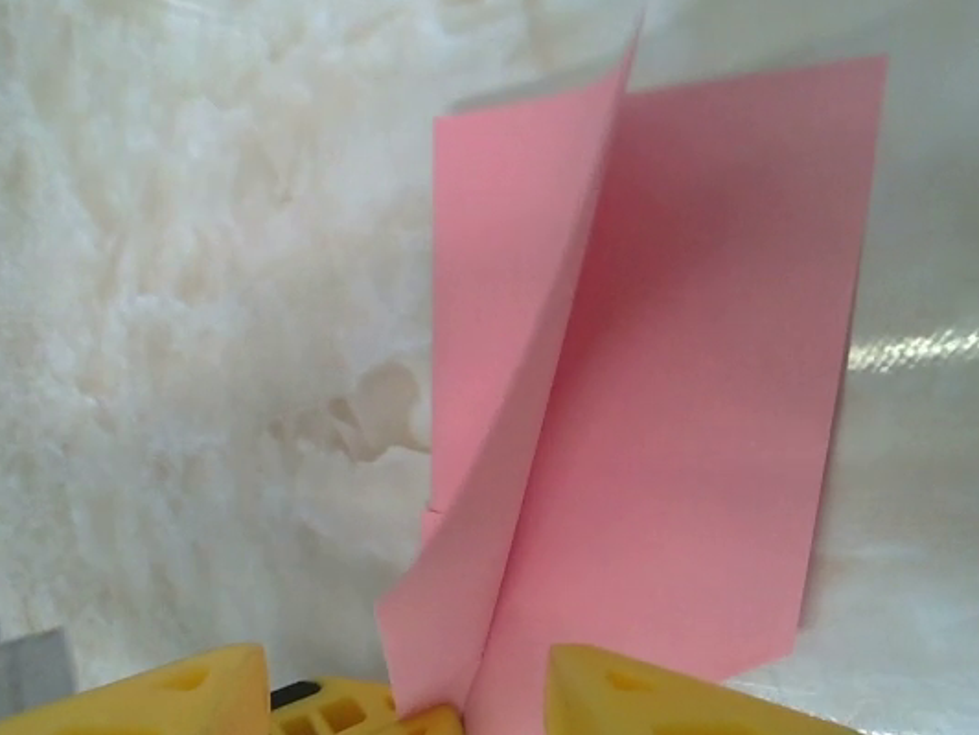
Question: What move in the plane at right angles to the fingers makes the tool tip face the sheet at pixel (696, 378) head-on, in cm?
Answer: 5.7 right and 1.5 up

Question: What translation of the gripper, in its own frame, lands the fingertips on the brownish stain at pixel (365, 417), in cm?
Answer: 1.1 left, 2.4 down and 12.2 forward

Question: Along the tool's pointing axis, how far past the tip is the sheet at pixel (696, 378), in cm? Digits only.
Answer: 6.1

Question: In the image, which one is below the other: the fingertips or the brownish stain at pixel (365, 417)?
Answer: the fingertips

